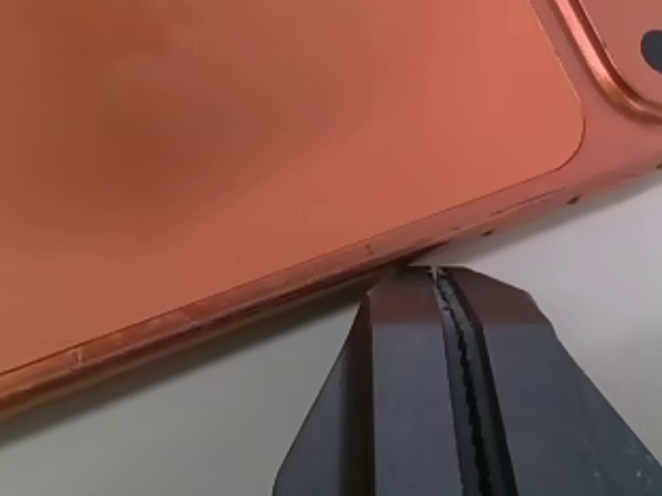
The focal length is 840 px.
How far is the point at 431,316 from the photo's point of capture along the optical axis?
77mm

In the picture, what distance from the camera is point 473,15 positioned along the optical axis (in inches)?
4.15

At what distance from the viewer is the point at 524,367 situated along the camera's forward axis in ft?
0.23

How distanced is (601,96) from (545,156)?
0.041 ft

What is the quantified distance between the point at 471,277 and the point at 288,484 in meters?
0.03

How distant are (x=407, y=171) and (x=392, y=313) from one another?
0.03 m

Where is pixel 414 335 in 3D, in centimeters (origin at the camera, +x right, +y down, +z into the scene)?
(0.7, 0.8, 7.4)

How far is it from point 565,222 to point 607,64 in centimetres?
2.1

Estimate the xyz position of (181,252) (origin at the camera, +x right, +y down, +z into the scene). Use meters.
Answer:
(-0.015, 0.000, 0.087)

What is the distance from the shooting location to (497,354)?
0.07 meters

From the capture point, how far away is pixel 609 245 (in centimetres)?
10.9

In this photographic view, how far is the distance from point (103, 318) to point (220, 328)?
0.01 m

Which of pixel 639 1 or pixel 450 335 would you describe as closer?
pixel 450 335

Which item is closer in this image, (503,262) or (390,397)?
(390,397)

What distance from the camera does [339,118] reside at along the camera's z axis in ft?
0.32

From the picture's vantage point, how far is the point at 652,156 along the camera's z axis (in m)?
0.11

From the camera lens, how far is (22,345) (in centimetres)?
8.1

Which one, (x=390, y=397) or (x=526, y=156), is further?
(x=526, y=156)

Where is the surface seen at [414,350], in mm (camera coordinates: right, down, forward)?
(7, 9, 72)

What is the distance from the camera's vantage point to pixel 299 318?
3.76 inches

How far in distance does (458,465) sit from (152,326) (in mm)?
35
